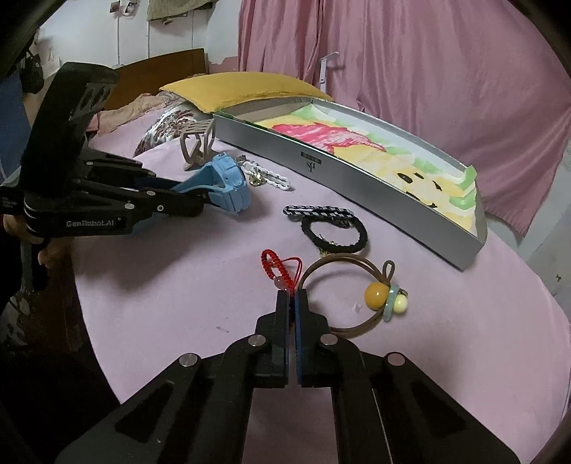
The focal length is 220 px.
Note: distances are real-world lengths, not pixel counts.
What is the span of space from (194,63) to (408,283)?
2825 mm

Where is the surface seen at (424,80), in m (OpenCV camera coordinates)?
(0.742, -0.865, 0.764)

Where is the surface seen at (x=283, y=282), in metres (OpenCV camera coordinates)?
(-0.002, 0.028, 0.146)

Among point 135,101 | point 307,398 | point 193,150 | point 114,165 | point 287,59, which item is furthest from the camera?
point 135,101

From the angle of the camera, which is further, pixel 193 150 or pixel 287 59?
pixel 287 59

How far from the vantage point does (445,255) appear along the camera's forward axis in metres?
0.170

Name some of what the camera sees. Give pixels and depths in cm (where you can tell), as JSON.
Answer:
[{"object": "brown beaded tie", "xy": [377, 294]}, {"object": "red string bracelet", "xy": [276, 262]}, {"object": "black hair tie", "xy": [335, 231]}, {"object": "watch", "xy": [228, 182], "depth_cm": 16.3}]

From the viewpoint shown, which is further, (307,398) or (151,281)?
(151,281)

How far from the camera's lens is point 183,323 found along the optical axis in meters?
0.123

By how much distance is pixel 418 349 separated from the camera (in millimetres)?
119

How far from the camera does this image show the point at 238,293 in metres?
0.141

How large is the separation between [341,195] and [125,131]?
178.2cm

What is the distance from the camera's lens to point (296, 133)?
0.307 metres

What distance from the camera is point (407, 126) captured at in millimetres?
1028

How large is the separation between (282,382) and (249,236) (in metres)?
0.123

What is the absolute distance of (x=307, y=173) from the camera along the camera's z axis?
0.745ft

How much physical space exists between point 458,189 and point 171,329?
39.5cm

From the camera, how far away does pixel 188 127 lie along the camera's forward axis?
206 mm
